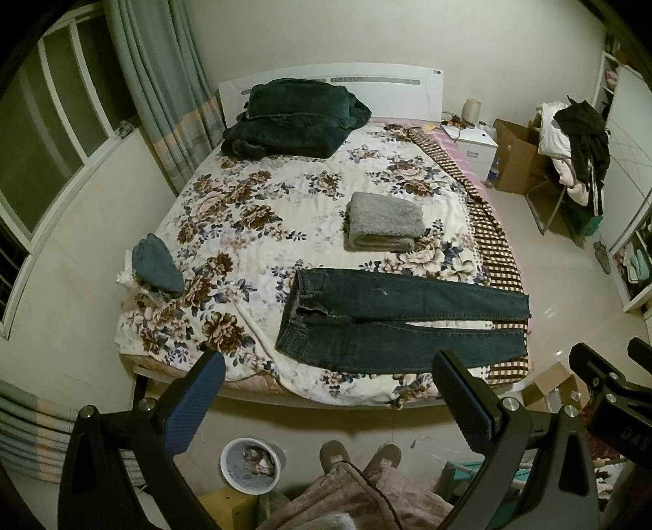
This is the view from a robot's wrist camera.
Operator: Can you see whether the white bin located at (253, 465) or the surface at (181, 222) is farther from the camera?
Robot: The surface at (181, 222).
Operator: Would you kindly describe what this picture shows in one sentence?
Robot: A bedroom is seen from above, with clothes and a folded towel lying on a flower-patterned bed, a person's feet at the near side, and two black gripper arms in the foreground.
Operator: Of the two, the floral bed located at (253, 219) and the surface at (233, 339), which is closest to the camera?
Robot: The surface at (233, 339).
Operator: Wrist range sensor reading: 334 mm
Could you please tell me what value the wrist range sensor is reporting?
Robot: The wrist range sensor is reporting 334 mm.
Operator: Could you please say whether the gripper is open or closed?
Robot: The grippers in view are open.
Operator: camera distance: the folded grey towel located at (383, 221) less than the dark green blanket located at (294, 120)?
Robot: Yes.
Operator: Range to the small grey-blue cloth located at (157, 266)? Measure in millimeters. No need to be exact.
Robot: 815 mm.
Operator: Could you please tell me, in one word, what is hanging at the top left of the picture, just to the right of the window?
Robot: Curtain
